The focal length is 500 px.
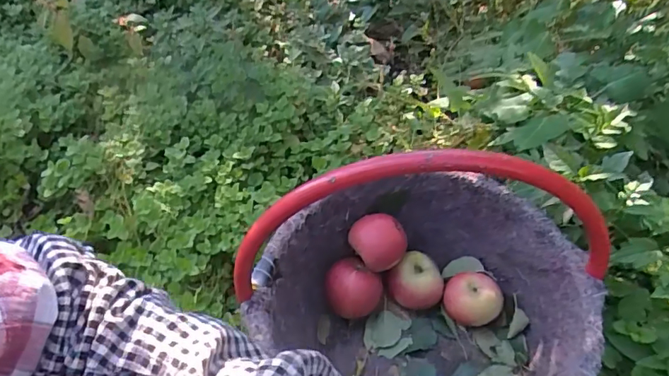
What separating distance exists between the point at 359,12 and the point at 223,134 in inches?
19.74

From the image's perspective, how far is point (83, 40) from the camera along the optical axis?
107.0cm

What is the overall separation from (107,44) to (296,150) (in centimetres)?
52.8

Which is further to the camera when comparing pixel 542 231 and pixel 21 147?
pixel 21 147

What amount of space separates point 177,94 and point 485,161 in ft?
2.349

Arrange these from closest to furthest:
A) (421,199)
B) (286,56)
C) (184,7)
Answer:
(421,199) < (286,56) < (184,7)

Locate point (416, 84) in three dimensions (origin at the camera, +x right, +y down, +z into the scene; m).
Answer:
(0.162, -0.203, 0.980)

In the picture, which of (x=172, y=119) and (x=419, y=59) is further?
(x=419, y=59)

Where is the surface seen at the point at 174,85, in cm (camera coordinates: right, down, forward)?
(-31.2, -20.1, 97.4)

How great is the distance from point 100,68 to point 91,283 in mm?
856

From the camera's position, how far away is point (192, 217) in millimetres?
771

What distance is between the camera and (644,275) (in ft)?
1.942

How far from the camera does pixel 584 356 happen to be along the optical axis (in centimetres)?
48.1

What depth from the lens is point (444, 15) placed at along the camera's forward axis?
1.083m

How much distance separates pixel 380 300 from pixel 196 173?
36.0cm

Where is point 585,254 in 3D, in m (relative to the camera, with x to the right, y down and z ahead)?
(0.279, 0.074, 0.556)

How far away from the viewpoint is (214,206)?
0.784 m

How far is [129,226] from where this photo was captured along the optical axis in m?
0.784

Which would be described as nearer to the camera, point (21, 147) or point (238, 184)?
point (238, 184)

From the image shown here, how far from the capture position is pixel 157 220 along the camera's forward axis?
760 millimetres

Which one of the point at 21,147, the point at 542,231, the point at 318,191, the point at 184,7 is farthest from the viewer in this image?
the point at 184,7

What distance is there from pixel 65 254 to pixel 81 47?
0.903 m

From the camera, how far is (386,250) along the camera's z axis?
0.677 metres
